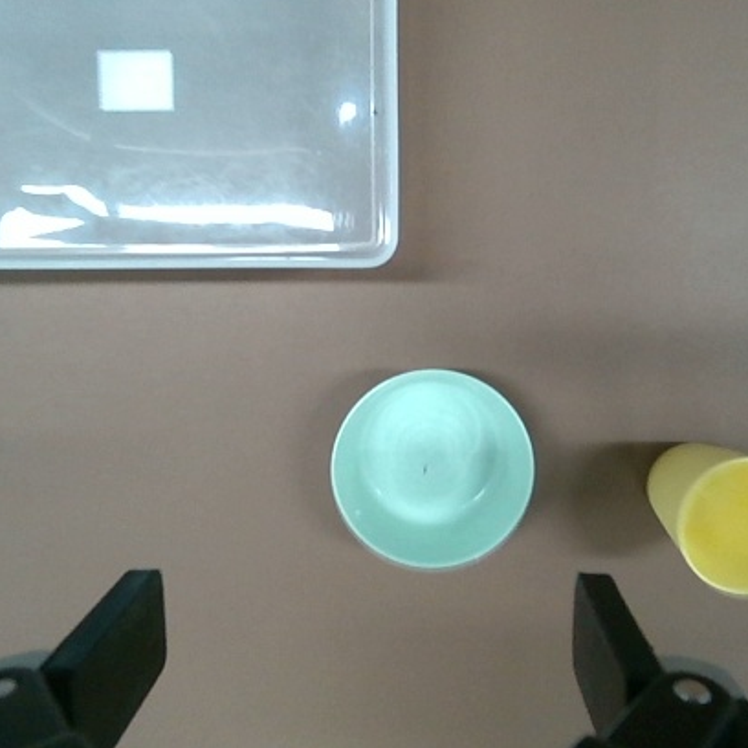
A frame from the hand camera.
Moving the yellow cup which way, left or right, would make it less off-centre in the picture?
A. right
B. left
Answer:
B
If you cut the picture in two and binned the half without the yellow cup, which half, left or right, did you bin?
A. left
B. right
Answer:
A
